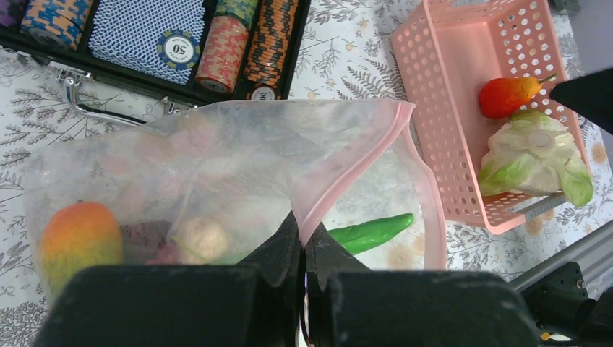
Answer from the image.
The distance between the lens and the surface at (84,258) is 24.8 centimeters.
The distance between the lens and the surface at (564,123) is 43.3 centimeters.
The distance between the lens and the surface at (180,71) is 31.1 centimeters.
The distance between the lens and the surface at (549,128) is 41.2 centimeters.
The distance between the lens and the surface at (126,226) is 29.3 centimeters.
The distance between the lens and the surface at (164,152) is 30.8 centimeters.
